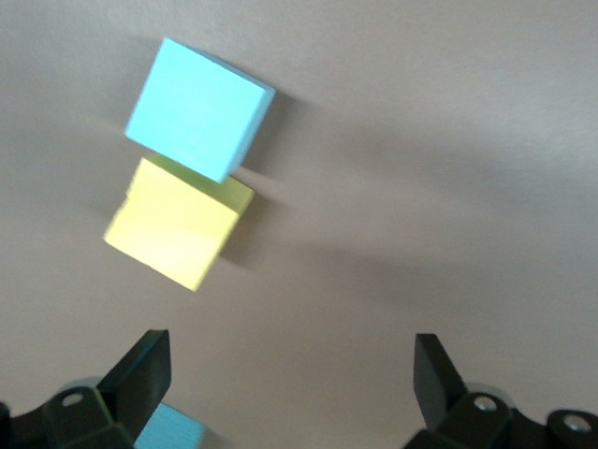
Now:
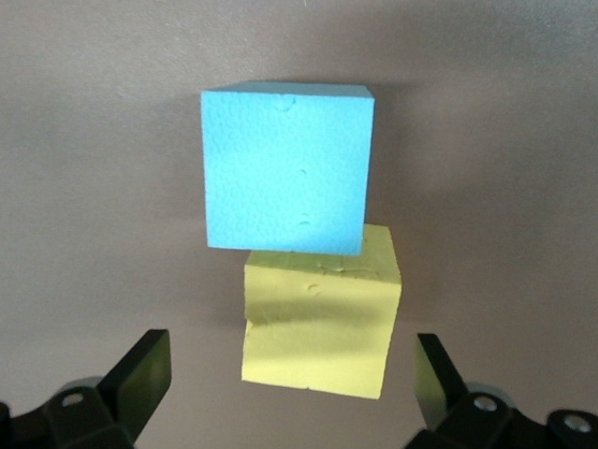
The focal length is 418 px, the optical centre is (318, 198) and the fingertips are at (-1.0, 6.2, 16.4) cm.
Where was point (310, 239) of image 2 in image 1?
[193, 159]
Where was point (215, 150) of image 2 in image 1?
[157, 76]
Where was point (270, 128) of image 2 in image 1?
[198, 79]
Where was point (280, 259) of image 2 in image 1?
[168, 165]
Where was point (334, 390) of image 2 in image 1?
[167, 273]
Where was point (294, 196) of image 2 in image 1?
[194, 126]
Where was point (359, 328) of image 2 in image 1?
[198, 232]
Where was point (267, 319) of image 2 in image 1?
[141, 200]
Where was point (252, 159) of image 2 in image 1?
[179, 92]
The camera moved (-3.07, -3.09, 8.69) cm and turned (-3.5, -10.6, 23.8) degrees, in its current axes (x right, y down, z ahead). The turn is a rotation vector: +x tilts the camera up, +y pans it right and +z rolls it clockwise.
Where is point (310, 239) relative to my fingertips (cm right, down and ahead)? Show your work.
Same point in image 1: (193, 159)
Lens distortion: small
Corrected for the turn = (193, 159) rotated by (3.5, 10.6, -23.8) degrees = (261, 172)
Shift in y = 172 - 239 = -67 px
Pixels from centre = 172 - 198 = -26 px
Depth = (focal length * move down - pixels from centre * move ahead) / shift = (418 * (-3.09) - (-26) * 8.69) / (-67) = (-1291.62 - (-225.94)) / (-67) = -1065.68 / (-67) = 15.9 cm
Right of the camera = (x - centre x) * depth / focal length = (310 - 318) * 15.9 / 418 = -0.3 cm
Down from the camera = (y - centre y) * depth / focal length = (239 - 198) * 15.9 / 418 = 1.6 cm
From the fingertips = (right, down, depth) - fingertips = (-0.3, 1.6, 15.9) - (-1.0, 6.2, 16.4) = (0.7, -4.6, -0.5) cm
Between the fingers? no
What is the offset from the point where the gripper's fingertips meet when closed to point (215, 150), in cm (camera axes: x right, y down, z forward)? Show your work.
Same point in image 1: (157, 76)
Lens distortion: small
Corrected for the turn = (157, 76) rotated by (3.5, 10.6, -23.8) degrees = (199, 114)
Shift in y = 114 - 150 = -36 px
Pixels from centre = 114 - 198 = -84 px
Depth = (focal length * move down - pixels from centre * move ahead) / shift = (418 * (-3.09) - (-84) * 8.69) / (-36) = (-1291.62 - (-729.96)) / (-36) = -561.66 / (-36) = 15.6 cm
Right of the camera = (x - centre x) * depth / focal length = (215 - 318) * 15.6 / 418 = -3.8 cm
Down from the camera = (y - centre y) * depth / focal length = (150 - 198) * 15.6 / 418 = -1.8 cm
From the fingertips = (right, down, depth) - fingertips = (-3.8, -1.8, 15.6) - (-1.0, 6.2, 16.4) = (-2.8, -8.0, -0.8) cm
Between the fingers? no
